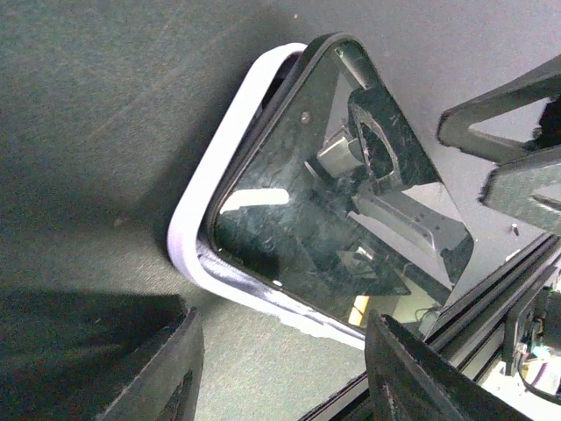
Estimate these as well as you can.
In camera coordinates, the lavender phone case at (x=203, y=197) has a depth of 9cm.
The distance between the lens and pixel (x=265, y=88) is 9cm.
The camera depth at pixel (x=148, y=373) is 6cm.
Between pixel (x=244, y=79) and the lavender phone case at (x=203, y=197), the distance is 4cm.
As far as I can tell, pixel (x=492, y=20) is 22cm from the camera.
Of pixel (x=517, y=106) and pixel (x=244, y=79), the shallower in depth is pixel (x=244, y=79).
